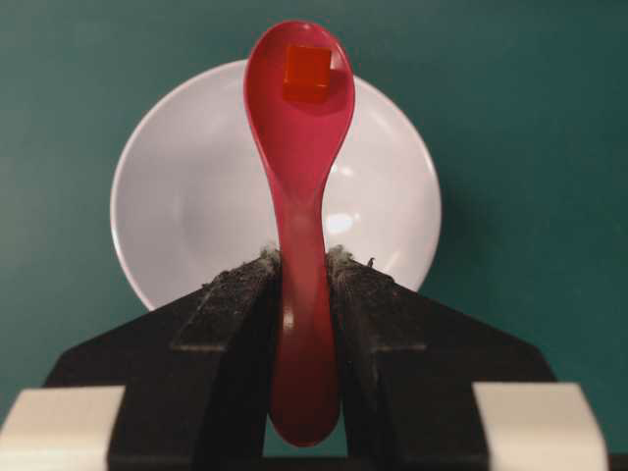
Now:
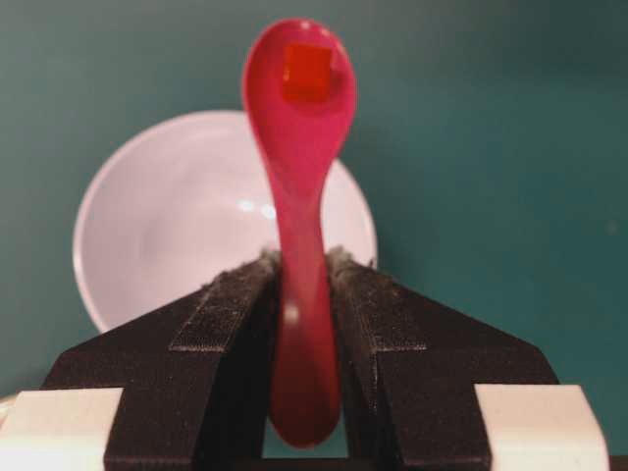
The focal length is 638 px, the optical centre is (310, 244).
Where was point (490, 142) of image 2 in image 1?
[558, 69]
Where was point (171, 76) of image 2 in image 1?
[198, 28]
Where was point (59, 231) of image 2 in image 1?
[94, 206]
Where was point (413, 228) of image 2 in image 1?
[478, 172]
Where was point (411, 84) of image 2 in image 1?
[464, 12]
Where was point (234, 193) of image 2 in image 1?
hidden
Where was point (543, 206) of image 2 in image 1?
[625, 135]
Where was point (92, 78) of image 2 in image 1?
[115, 40]
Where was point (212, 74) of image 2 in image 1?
[242, 22]
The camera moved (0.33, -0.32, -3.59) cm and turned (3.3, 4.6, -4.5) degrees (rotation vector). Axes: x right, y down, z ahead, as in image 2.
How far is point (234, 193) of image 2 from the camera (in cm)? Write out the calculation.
In image 1: hidden, so can't triangulate
Depth by eye ≈ 38.9 cm
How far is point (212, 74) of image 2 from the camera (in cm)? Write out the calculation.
In image 1: (242, 22)
Lens distortion: small
With the camera's turn undone = (242, 22) rotated by (-3.3, -4.6, 4.5) degrees = (208, 54)
Parallax in y = 54 - 74 = -20 px
Pixels from centre = 54 - 244 = -190 px
Depth = (focal length · move down - pixels from centre · move ahead) / parallax = (638 · (-0.32) - (-190) · (-3.59)) / (-20) = (-204.16 - 682.1) / (-20) = -886.26 / (-20) = 44.3 cm
